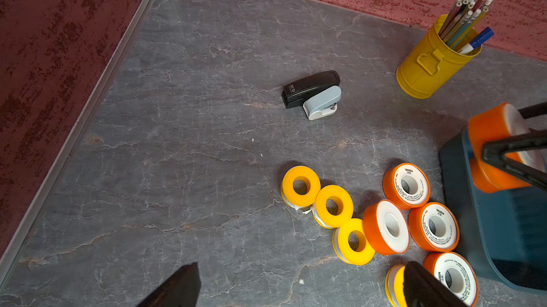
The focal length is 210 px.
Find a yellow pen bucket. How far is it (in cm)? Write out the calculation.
Pixel: (432, 62)
Edge pixels: (416, 45), (451, 76)
Apparent size = sqrt((451 - 416)^2 + (76 - 45)^2) = 47 px
Real size: about 8.4 cm
Depth = focal length * real size / apparent size = 210 * 8.4 / 47 = 37.5 cm
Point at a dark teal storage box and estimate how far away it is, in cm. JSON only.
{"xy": [516, 247], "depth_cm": 36.9}
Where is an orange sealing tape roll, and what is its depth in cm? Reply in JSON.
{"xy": [405, 183], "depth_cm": 37.9}
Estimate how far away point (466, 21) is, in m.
0.304
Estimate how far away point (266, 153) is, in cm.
34.6
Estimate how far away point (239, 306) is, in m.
0.267
